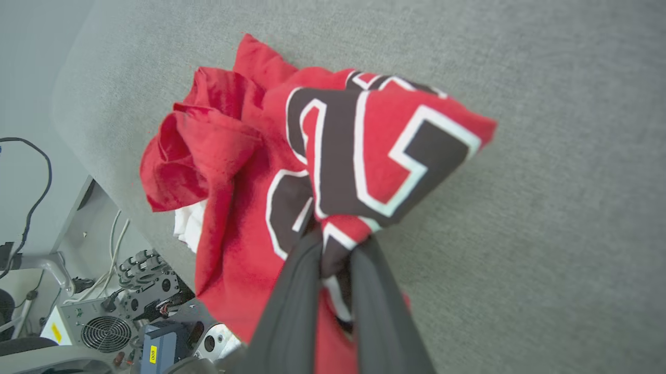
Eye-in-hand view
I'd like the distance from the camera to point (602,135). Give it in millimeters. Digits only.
128

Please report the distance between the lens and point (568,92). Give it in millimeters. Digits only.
138

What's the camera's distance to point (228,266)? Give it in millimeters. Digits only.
143

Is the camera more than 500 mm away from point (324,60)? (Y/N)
N.

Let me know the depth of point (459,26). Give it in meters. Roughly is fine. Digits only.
0.17

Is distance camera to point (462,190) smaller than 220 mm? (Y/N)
Y.

